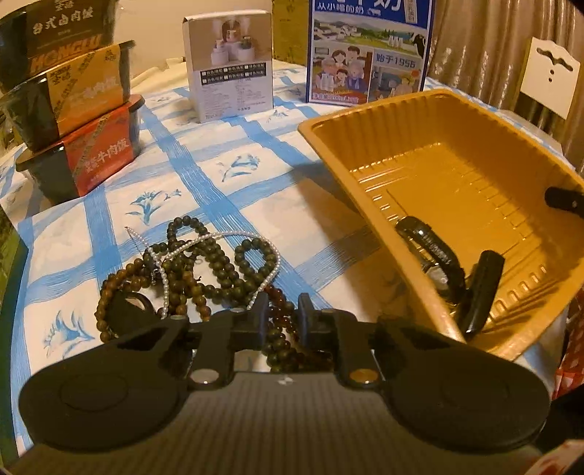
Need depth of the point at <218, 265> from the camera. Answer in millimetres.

~196 mm.

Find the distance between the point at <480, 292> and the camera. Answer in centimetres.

~14.5 cm.

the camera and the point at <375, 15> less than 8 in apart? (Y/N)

N.

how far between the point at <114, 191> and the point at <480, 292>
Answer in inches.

~14.5 in.

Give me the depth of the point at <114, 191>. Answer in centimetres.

~27.5 cm.

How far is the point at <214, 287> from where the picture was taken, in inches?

~7.4 in.

